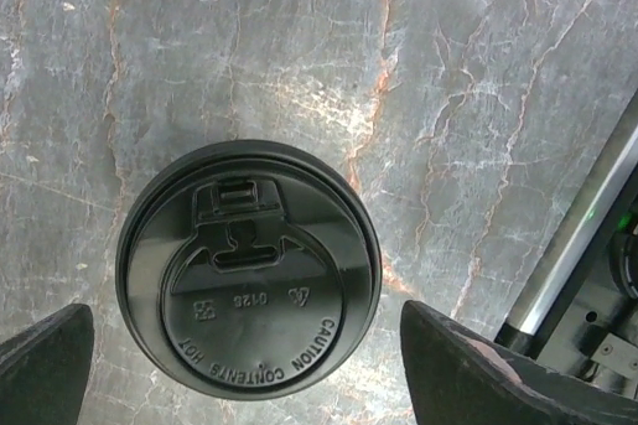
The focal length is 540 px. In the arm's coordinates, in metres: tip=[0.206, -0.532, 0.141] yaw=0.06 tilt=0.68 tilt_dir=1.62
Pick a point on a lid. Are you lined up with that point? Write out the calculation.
Lid: pixel (248, 260)
Going straight down, the gripper lands at: (244, 292)
Gap right in the picture ≈ 0.002 m
Gap up in the picture ≈ 0.011 m
Picture right, in the arm's axes = (cos(yaw), sin(yaw)) = (cos(0.06), sin(0.06)) = (0.998, 0.060)
Picture up, in the arm's axes = (-sin(yaw), cos(yaw)) = (-0.060, 0.998)
Move = gap right × picture right + gap up × picture up = 0.002 × (0.998, 0.060) + 0.011 × (-0.060, 0.998) = (0.001, 0.011) m
New position = tip + move = (0.206, -0.532) + (0.001, 0.011) = (0.207, -0.521) m
Length of the move = √(0.001² + 0.011²) = 0.011 m
Lined up (within 0.02 m)? 0.011 < 0.02, so yes
